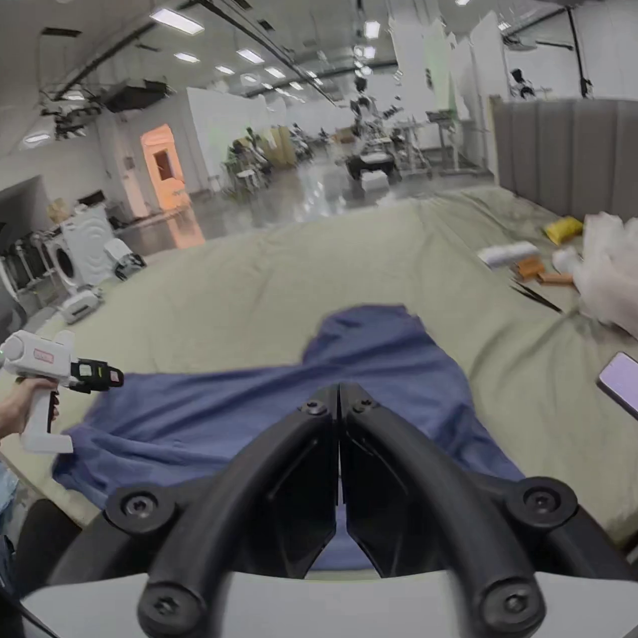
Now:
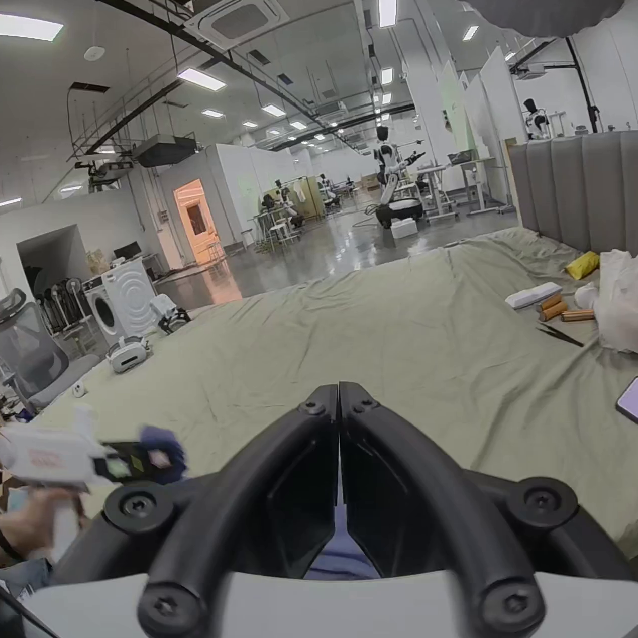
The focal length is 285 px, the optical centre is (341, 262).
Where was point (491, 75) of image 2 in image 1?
[481, 39]
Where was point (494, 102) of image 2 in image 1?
[481, 65]
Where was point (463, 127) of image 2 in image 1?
[446, 87]
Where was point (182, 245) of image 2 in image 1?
[147, 192]
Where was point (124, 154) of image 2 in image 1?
[92, 99]
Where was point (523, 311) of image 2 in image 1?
[496, 268]
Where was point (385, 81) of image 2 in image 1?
[370, 35]
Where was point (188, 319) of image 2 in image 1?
[143, 266]
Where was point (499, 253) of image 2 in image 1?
[473, 209]
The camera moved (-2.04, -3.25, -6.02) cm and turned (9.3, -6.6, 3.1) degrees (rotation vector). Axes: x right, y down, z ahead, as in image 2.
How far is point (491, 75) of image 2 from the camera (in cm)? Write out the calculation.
Match in image 1: (481, 39)
Lens distortion: too large to triangulate
Depth by eye ≈ 238.1 cm
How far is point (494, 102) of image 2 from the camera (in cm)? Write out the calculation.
Match in image 1: (481, 65)
Lens distortion: too large to triangulate
Depth by eye ≈ 260.8 cm
